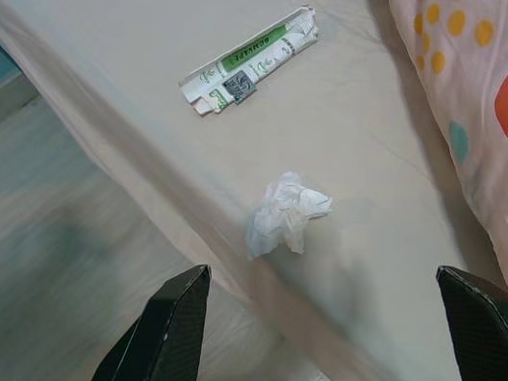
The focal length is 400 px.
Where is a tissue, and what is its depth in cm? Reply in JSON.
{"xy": [286, 214], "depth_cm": 30.6}
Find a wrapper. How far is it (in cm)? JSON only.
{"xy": [252, 61], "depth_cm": 37.4}
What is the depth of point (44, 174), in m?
0.882
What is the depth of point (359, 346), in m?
0.296
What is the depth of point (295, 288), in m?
0.317
